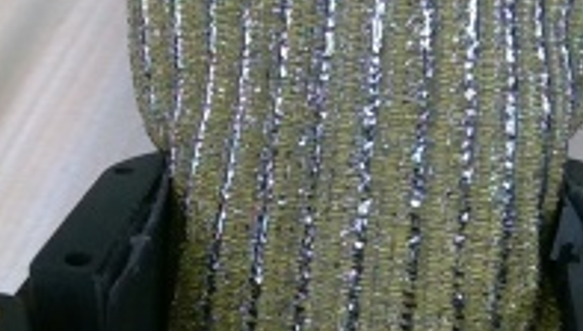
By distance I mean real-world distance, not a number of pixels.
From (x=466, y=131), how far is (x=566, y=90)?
0.016 metres

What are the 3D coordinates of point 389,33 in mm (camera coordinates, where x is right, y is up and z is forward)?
(12, 16, 78)

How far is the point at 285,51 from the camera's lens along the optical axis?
81 millimetres

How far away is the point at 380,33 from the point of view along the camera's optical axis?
0.078m

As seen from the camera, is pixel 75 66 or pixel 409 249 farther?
pixel 75 66

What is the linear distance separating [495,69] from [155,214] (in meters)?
0.047

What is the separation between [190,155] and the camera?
87 mm

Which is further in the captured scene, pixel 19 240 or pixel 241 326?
pixel 19 240

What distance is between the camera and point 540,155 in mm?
80

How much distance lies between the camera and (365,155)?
3.09 inches

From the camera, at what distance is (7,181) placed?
0.528 ft

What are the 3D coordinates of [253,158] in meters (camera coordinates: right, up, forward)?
(-0.005, 0.001, 0.083)

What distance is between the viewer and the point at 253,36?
83 millimetres

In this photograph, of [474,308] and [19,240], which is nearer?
[474,308]

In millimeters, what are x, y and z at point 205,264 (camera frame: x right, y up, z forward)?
(-11, -13, 86)

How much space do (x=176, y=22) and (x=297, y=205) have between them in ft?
0.100

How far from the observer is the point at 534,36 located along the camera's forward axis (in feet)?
0.261

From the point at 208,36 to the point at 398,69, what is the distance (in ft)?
0.085

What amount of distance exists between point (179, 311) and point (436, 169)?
1.55 inches

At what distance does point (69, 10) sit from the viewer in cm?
17.2
